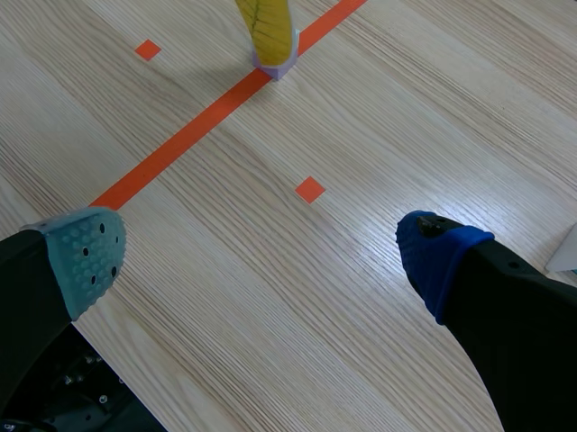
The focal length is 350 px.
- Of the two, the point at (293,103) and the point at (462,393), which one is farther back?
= point at (293,103)
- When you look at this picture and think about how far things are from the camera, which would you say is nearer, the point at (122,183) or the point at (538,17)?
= point at (122,183)
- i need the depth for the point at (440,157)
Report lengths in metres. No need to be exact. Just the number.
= 0.34
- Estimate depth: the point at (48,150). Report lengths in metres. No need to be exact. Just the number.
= 0.32
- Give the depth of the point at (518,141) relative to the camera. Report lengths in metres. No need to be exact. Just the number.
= 0.35
